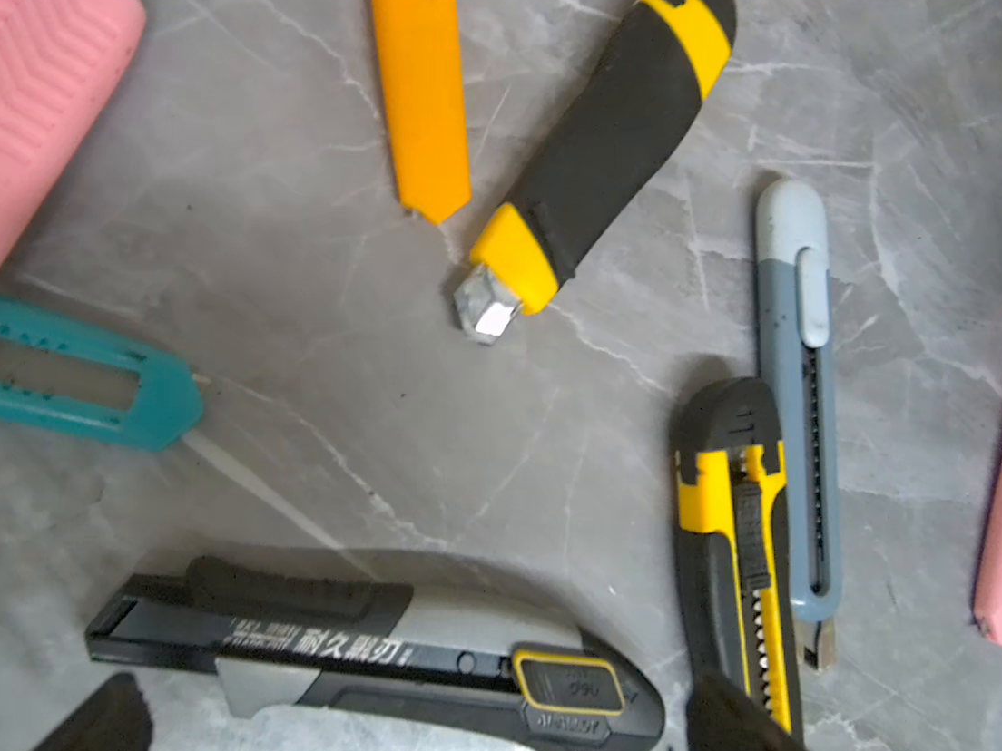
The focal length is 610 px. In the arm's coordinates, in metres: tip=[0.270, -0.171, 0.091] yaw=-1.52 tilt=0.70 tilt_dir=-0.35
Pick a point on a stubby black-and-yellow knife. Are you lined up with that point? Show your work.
Stubby black-and-yellow knife: at (613, 138)
Spot straight below the gripper: (334, 619)
Error right in the picture ≈ 0.088 m
Error up in the picture ≈ 0.136 m
Picture right, in the arm's axes = (cos(yaw), sin(yaw)) = (cos(-1.52), sin(-1.52)) = (0.051, -0.999)
Picture up, in the arm's axes = (-sin(yaw), cos(yaw)) = (0.999, 0.051)
Move = error right × picture right + error up × picture up = 0.088 × (0.051, -0.999) + 0.136 × (0.999, 0.051) = (0.140, -0.081) m
New position = tip + move = (0.270, -0.171) + (0.140, -0.081) = (0.410, -0.252) m
Length of the move = √(0.140² + (-0.081)²) = 0.162 m
Lined up (within 0.02 m)? 0.162 ≥ 0.02, so no
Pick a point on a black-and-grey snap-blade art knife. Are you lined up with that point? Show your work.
Black-and-grey snap-blade art knife: at (368, 657)
Spot straight below the gripper: (334, 619)
Error right in the picture ≈ 0.010 m
Error up in the picture ≈ -0.011 m
Picture right, in the arm's axes = (cos(yaw), sin(yaw)) = (cos(-1.52), sin(-1.52)) = (0.051, -0.999)
Picture up, in the arm's axes = (-sin(yaw), cos(yaw)) = (0.999, 0.051)
Move = error right × picture right + error up × picture up = 0.010 × (0.051, -0.999) + (-0.011) × (0.999, 0.051) = (-0.010, -0.011) m
New position = tip + move = (0.270, -0.171) + (-0.010, -0.011) = (0.260, -0.182) m
Length of the move = √((-0.010)² + (-0.011)²) = 0.015 m
Lined up (within 0.02 m)? 0.015 < 0.02, so yes
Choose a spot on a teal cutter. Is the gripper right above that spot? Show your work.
Teal cutter: at (75, 383)
Spot straight below the gripper: (334, 619)
Error right in the picture ≈ -0.065 m
Error up in the picture ≈ 0.056 m
Picture right, in the arm's axes = (cos(yaw), sin(yaw)) = (cos(-1.52), sin(-1.52)) = (0.051, -0.999)
Picture up, in the arm's axes = (-sin(yaw), cos(yaw)) = (0.999, 0.051)
Move = error right × picture right + error up × picture up = -0.065 × (0.051, -0.999) + 0.056 × (0.999, 0.051) = (0.053, 0.068) m
New position = tip + move = (0.270, -0.171) + (0.053, 0.068) = (0.323, -0.103) m
Length of the move = √(0.053² + 0.068²) = 0.086 m
Lined up (within 0.02 m)? 0.086 ≥ 0.02, so no
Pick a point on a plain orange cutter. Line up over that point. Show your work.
Plain orange cutter: at (414, 16)
Spot straight below the gripper: (334, 619)
Error right in the picture ≈ 0.021 m
Error up in the picture ≈ 0.164 m
Picture right, in the arm's axes = (cos(yaw), sin(yaw)) = (cos(-1.52), sin(-1.52)) = (0.051, -0.999)
Picture up, in the arm's axes = (-sin(yaw), cos(yaw)) = (0.999, 0.051)
Move = error right × picture right + error up × picture up = 0.021 × (0.051, -0.999) + 0.164 × (0.999, 0.051) = (0.165, -0.013) m
New position = tip + move = (0.270, -0.171) + (0.165, -0.013) = (0.435, -0.184) m
Length of the move = √(0.165² + (-0.013)²) = 0.166 m
Lined up already (within 0.02 m)? 0.166 ≥ 0.02, so no
